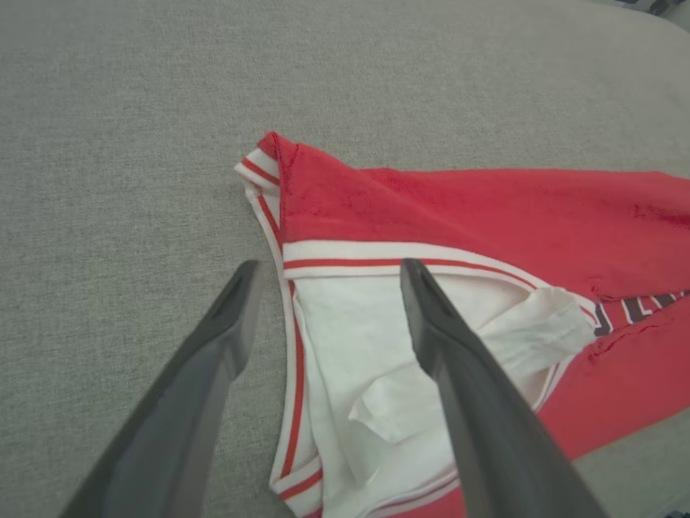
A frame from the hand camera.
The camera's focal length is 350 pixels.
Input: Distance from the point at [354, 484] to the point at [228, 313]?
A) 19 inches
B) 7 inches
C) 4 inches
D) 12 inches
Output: C
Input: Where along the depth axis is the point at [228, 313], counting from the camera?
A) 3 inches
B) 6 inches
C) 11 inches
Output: A
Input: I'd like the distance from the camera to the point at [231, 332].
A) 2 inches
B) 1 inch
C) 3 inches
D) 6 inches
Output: C
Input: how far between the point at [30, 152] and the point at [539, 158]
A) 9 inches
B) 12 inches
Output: B
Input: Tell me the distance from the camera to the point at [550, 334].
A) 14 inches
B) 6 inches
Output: B
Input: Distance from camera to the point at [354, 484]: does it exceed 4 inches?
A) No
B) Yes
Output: B
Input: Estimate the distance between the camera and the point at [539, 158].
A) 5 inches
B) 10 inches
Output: B
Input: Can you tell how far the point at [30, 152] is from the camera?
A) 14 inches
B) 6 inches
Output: B
